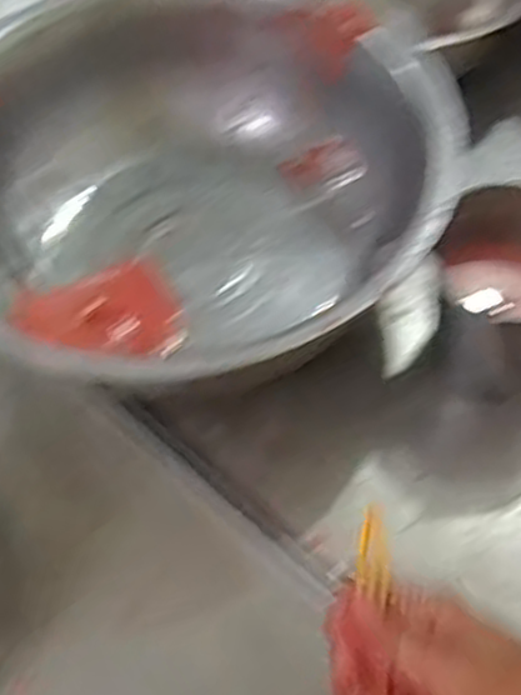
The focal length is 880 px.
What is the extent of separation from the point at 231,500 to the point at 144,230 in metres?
0.304

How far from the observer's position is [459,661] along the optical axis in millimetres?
424

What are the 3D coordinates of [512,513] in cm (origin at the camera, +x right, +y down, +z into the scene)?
(19.4, 12.7, 68.4)

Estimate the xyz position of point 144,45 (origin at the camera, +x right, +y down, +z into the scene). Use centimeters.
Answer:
(-10.6, -27.4, 79.7)

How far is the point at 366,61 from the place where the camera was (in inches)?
30.55

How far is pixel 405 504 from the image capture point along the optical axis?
698 millimetres

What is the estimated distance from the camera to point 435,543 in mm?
689

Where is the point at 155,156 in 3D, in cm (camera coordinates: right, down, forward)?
(-10.4, -18.8, 86.7)

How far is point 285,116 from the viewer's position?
0.853 m

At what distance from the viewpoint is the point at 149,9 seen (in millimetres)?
780

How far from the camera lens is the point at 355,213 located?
2.713ft

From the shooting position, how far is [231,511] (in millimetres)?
696

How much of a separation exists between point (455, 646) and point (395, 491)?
27.7cm

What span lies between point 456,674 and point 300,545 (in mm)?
258

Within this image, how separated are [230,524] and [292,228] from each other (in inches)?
12.71

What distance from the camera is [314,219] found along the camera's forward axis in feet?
2.826
